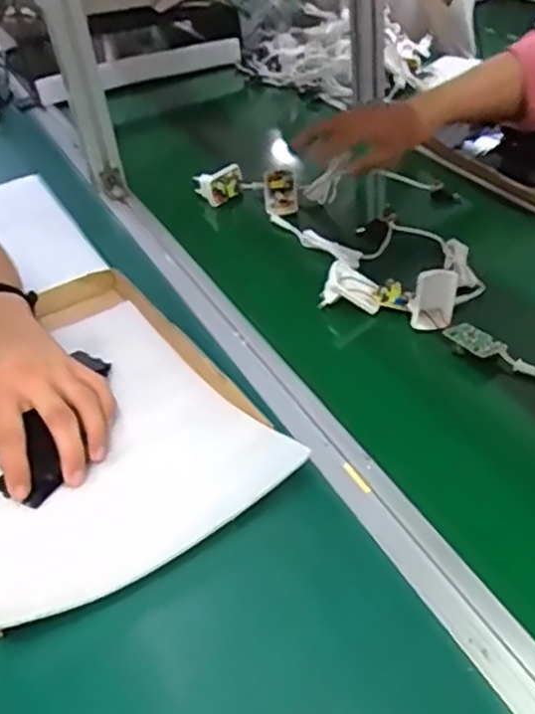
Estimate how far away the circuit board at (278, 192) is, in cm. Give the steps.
Edge pixels: (280, 168), (280, 216)
Actual size ≈ 6.1 cm
Size in pixels = 216 − 168 = 48 px
Focal length ≈ 700 px
Distance = focal length × actual size / size in pixels = 700 × 6.1 / 48 = 89.0 cm
